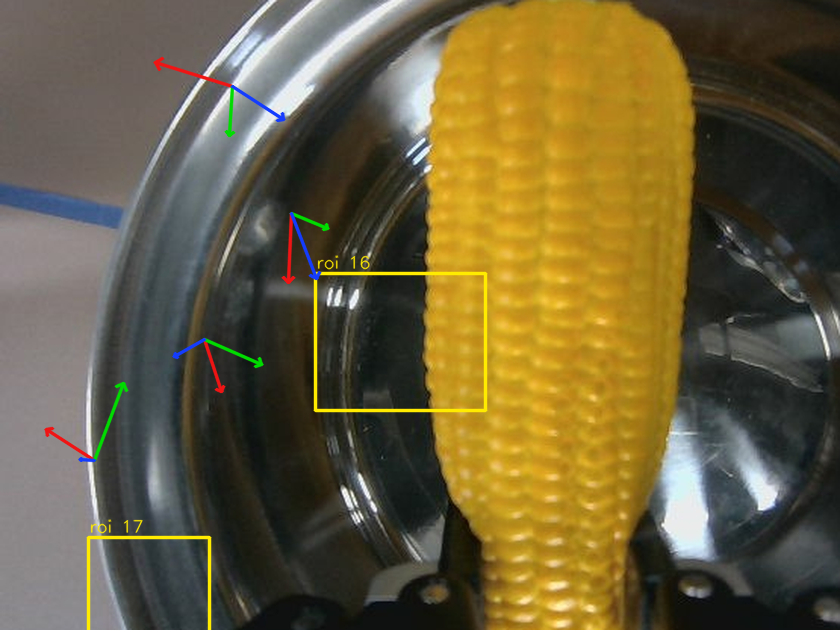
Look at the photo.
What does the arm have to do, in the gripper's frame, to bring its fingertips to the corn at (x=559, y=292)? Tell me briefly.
0.0 centimeters to the right, 5.8 centimeters up and 2.8 centimeters back, relative to the hand.
